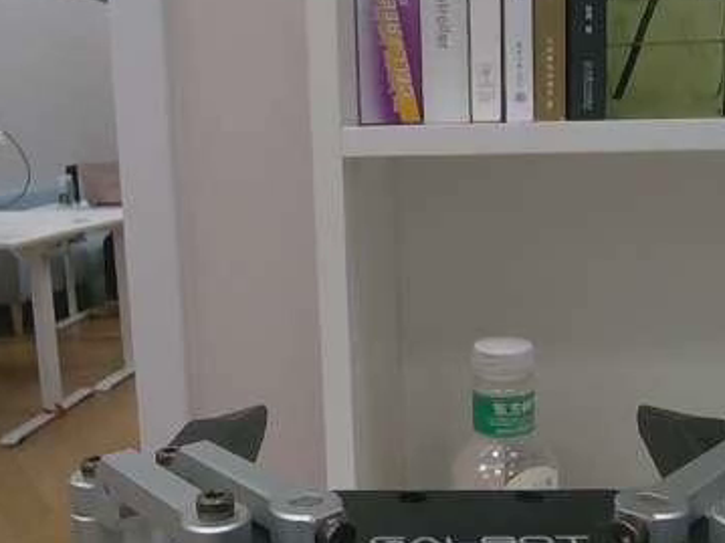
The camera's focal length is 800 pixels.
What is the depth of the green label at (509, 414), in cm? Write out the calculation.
True span ~ 3.8 cm
Opposite edges: (473, 414), (534, 414)
Apparent span = 534 - 473 = 61 px
Distance from the camera = focal length * true span / apparent span = 800 * 3.8 / 61 = 49.8 cm
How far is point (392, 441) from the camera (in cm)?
66.3
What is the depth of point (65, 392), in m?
3.312
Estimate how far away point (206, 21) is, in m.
0.719
